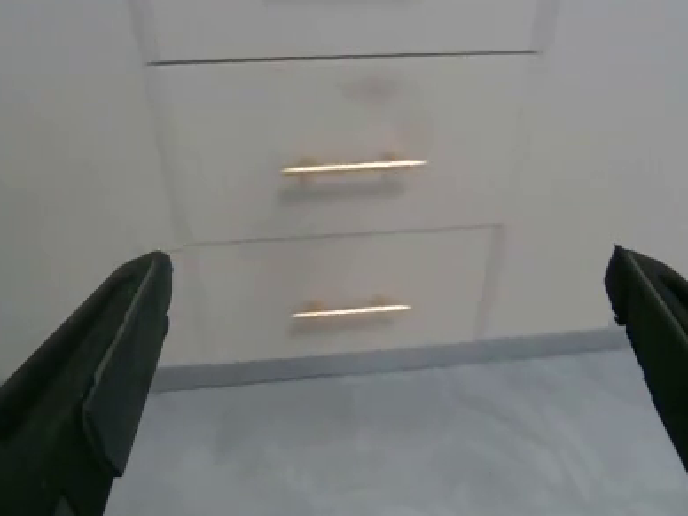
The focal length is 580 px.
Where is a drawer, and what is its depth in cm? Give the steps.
Pixel: (256, 117)
Edges: (163, 155), (515, 141)
Size in pixels = √((515 − 163)² + (155 − 141)²) = 352 px
Real size ≈ 41.0 cm
Distance = focal length × real size ÷ size in pixels = 580 × 41.0 ÷ 352 = 67.6 cm
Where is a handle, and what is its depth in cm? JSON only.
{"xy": [314, 312], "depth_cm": 81.5}
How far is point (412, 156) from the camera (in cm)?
68.7
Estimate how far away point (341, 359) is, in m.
0.932
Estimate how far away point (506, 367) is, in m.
0.965
